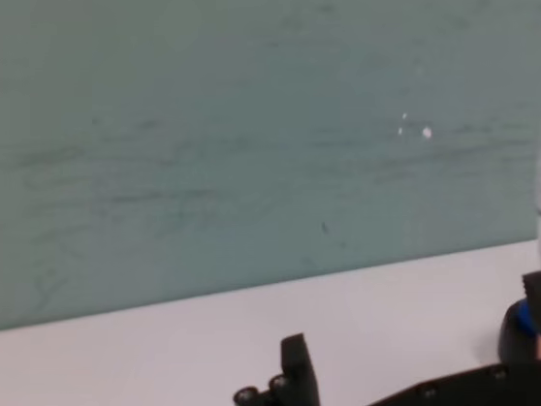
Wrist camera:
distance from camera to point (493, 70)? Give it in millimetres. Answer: 541 mm
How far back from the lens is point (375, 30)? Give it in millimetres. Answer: 514 mm
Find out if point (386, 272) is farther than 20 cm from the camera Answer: yes
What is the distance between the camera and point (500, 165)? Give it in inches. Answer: 22.3 in
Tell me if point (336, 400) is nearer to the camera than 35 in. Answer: yes
